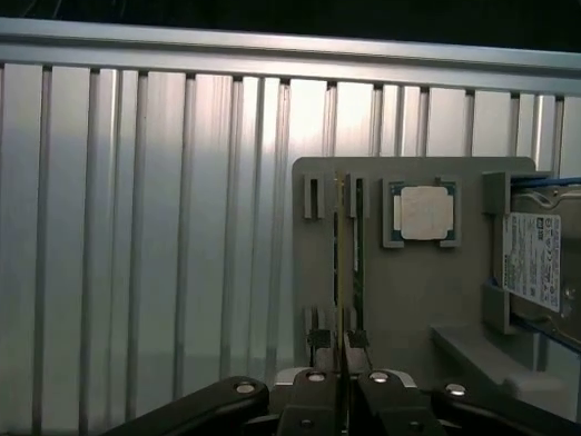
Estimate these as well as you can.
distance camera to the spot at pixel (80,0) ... 121.3 cm
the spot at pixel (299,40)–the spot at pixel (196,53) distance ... 8.7 cm
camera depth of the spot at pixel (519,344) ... 36.6 cm
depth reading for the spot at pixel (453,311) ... 36.3 cm
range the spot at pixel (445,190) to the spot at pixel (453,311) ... 10.2 cm
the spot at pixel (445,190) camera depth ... 34.7 cm
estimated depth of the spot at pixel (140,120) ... 36.7 cm
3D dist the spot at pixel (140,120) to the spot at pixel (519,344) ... 37.1 cm
